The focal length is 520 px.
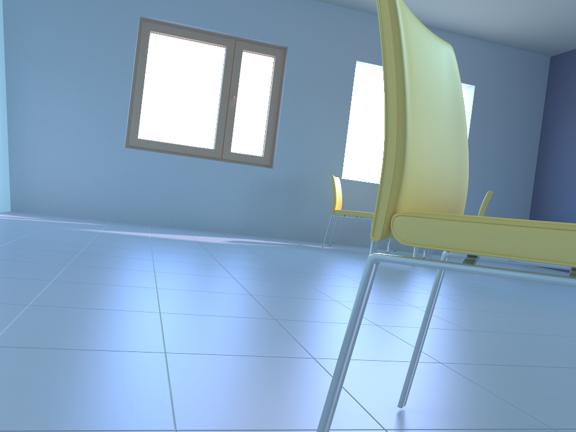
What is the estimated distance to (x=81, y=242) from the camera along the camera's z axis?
3026 mm

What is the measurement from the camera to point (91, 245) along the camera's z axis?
2946mm

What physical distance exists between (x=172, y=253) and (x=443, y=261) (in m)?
2.58

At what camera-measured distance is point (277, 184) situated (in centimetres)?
541

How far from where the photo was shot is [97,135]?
16.2ft

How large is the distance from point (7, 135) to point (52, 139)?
1.22 feet

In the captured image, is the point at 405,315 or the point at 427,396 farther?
the point at 405,315

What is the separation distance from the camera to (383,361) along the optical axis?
51.5 inches

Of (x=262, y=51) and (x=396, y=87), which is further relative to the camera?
(x=262, y=51)

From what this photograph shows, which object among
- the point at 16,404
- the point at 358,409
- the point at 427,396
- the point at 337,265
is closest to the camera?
the point at 16,404

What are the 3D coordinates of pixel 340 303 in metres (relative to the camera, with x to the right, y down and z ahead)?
(0.21, 0.35, 2.07)

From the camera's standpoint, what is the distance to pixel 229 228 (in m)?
5.30

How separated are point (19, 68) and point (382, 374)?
471 centimetres

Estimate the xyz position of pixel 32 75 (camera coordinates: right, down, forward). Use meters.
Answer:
(-2.31, -1.28, 4.75)

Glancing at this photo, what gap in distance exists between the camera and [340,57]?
5519mm

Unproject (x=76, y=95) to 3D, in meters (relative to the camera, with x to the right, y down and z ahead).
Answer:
(-1.96, -1.12, 4.86)

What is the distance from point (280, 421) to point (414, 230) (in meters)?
0.44

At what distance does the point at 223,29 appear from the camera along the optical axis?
17.0 feet

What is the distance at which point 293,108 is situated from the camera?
541 cm

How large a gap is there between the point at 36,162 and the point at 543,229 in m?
4.98

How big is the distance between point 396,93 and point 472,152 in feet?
18.8

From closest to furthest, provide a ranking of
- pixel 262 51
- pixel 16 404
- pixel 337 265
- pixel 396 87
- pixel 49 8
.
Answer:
pixel 396 87 → pixel 16 404 → pixel 337 265 → pixel 49 8 → pixel 262 51

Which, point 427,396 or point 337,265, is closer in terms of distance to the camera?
point 427,396
